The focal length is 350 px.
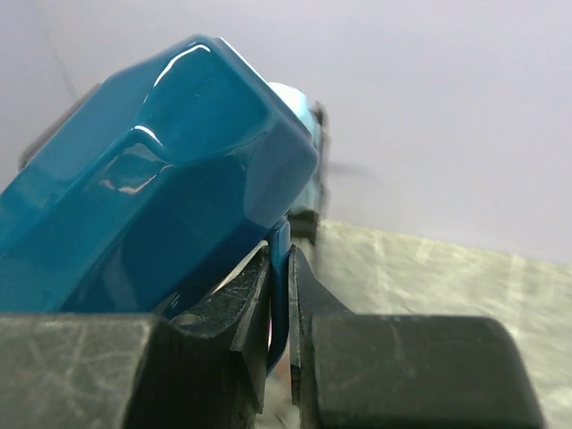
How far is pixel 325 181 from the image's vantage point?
0.60m

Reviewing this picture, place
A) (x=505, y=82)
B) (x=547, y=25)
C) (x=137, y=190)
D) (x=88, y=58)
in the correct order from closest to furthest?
(x=137, y=190), (x=547, y=25), (x=505, y=82), (x=88, y=58)

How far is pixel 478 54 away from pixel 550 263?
0.39 metres

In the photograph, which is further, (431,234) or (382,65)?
(431,234)

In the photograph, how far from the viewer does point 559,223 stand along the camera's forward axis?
54.2cm

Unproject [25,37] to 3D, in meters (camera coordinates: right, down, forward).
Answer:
(-0.391, -0.256, 0.508)

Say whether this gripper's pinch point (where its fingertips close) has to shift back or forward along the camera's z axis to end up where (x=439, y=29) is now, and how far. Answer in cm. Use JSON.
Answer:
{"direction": "forward", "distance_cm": 25.9}

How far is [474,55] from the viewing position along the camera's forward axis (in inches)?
16.44

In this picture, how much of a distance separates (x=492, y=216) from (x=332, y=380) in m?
0.62

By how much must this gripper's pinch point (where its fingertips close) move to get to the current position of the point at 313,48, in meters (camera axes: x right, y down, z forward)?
(0.032, -0.234, 0.310)

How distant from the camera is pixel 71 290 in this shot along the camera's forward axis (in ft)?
0.30

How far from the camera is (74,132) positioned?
0.334 feet

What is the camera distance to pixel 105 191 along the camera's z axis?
0.300ft

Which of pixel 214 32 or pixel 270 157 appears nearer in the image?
pixel 270 157

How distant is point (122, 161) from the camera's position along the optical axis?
9.1 centimetres

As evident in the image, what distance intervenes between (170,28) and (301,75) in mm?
196

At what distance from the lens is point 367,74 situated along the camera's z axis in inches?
18.29

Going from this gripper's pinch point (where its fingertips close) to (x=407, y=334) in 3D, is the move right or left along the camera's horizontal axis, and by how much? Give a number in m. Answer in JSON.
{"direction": "right", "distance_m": 0.016}

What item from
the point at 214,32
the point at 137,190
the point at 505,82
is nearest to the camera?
the point at 137,190

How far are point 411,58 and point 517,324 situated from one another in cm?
40.4

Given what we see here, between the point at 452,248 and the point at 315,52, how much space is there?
1.302 ft

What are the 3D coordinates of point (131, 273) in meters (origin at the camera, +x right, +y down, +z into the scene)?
(-0.044, 0.017, 0.096)

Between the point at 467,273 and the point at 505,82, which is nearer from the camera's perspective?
the point at 505,82

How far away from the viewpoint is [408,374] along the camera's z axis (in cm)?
3.0

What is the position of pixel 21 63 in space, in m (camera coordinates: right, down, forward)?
(-0.398, -0.219, 0.508)

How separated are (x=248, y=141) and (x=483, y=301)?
1.816 feet

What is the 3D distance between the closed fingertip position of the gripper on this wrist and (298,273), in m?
0.04
